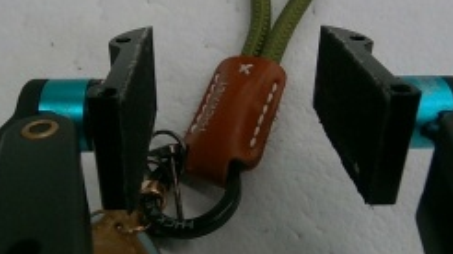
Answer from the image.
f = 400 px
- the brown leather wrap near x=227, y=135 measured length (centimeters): 3.8
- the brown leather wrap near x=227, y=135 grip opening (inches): 0.8
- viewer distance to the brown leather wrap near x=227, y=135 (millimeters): 112
